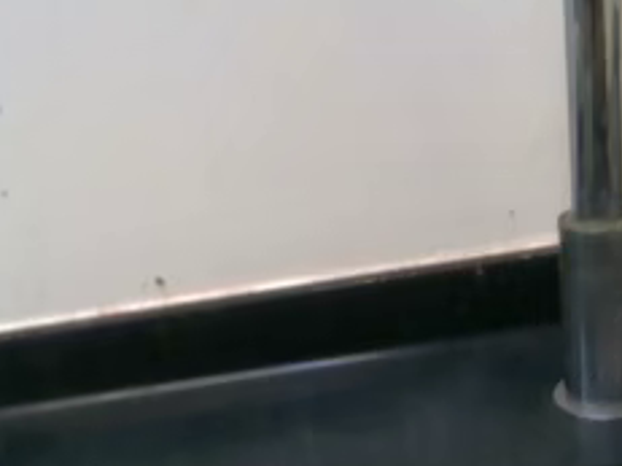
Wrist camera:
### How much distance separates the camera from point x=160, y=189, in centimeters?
49.4 centimetres

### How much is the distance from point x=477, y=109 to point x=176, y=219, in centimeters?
17.6 centimetres

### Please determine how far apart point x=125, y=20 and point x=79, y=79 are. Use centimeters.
3.9 centimetres

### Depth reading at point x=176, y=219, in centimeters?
50.0 centimetres

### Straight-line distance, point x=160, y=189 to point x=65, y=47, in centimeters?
8.6 centimetres

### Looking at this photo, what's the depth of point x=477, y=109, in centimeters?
48.4 centimetres

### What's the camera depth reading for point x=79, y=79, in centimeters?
47.7 centimetres

